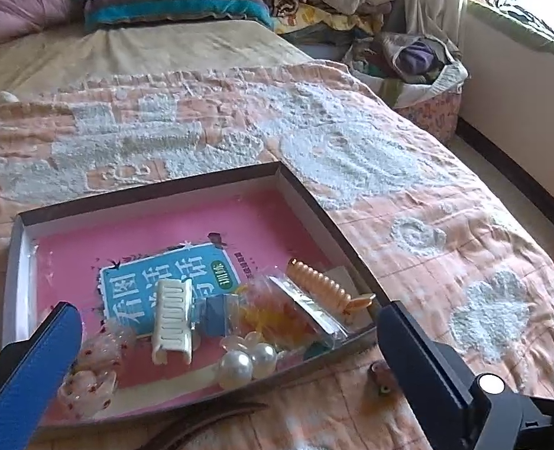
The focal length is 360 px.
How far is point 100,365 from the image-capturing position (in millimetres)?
222

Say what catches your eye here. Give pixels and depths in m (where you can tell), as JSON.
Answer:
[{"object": "sheer pink bow", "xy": [89, 375], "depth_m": 0.213}, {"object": "box", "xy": [24, 268], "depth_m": 0.284}, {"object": "blue printed card", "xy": [163, 280], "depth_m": 0.275}, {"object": "brown hair clip", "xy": [193, 434], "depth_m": 0.210}, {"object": "clear packet", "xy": [287, 313]}, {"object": "orange spiral hair tie", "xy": [320, 283]}]

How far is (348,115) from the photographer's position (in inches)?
24.53

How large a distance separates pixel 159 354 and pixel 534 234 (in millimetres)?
1583

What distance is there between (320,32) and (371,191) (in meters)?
1.376

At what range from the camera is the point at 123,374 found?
0.810 feet

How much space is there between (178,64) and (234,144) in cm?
36.4

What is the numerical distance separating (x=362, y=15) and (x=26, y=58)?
1507mm

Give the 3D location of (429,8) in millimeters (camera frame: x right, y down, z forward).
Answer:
(803, -1050, 1474)

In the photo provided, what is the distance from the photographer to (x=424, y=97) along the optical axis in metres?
1.350

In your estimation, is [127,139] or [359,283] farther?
[127,139]

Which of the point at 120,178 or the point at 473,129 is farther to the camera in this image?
the point at 473,129

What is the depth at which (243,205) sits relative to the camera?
0.406 metres

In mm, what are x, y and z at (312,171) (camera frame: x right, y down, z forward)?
(48, -70, 479)

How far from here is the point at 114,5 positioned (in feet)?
2.933

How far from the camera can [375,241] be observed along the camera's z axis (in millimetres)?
395

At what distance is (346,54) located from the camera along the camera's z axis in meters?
1.538

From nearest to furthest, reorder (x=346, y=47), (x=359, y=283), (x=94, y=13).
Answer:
(x=359, y=283) → (x=94, y=13) → (x=346, y=47)
